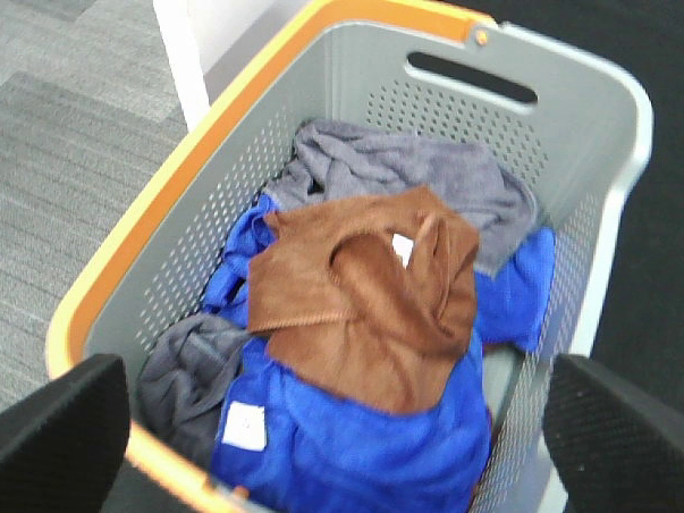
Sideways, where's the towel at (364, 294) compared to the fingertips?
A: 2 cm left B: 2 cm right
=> B: 2 cm right
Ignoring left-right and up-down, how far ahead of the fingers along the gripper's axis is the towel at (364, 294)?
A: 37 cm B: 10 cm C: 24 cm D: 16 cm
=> C: 24 cm
